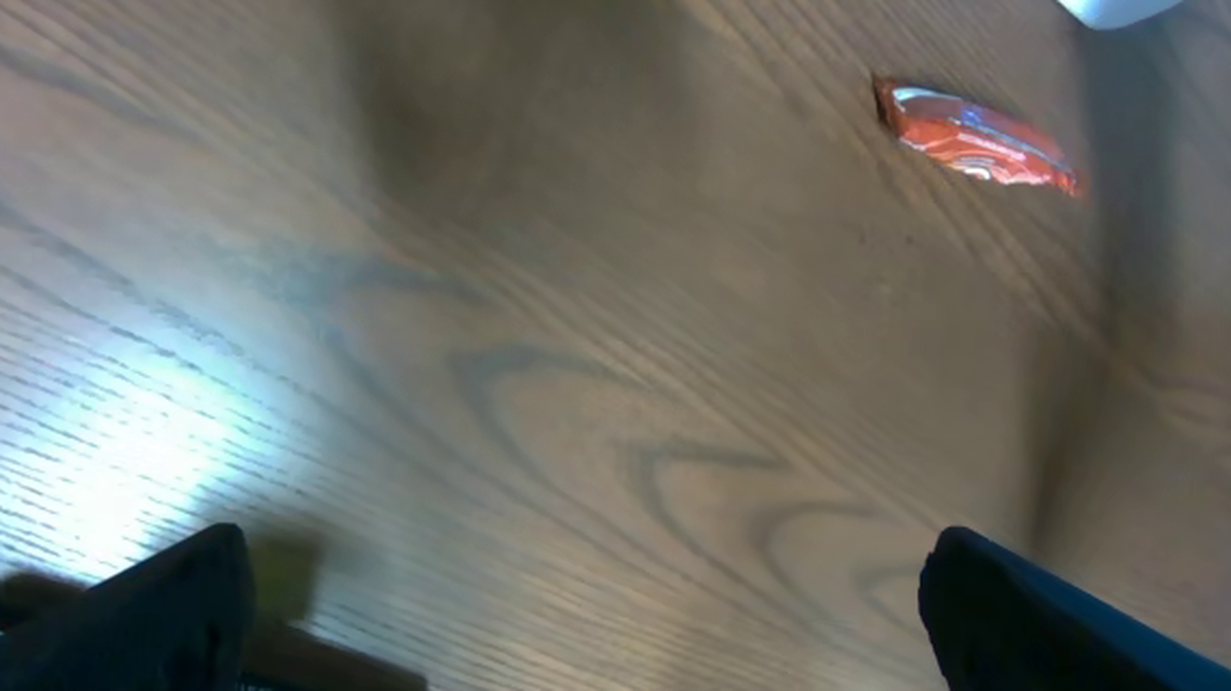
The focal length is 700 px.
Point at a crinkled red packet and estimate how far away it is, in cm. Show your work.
Pixel: (962, 132)
Edge pixels: (965, 171), (988, 108)
Size in pixels = sqrt((988 - 965)^2 + (171 - 108)^2) = 67 px
Physical size: about 4.3 cm
Distance from the camera = focal length * physical size / size in pixels = 700 * 4.3 / 67 = 44.9 cm
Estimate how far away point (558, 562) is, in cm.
38.3
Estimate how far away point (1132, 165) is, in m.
0.521
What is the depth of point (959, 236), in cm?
46.4
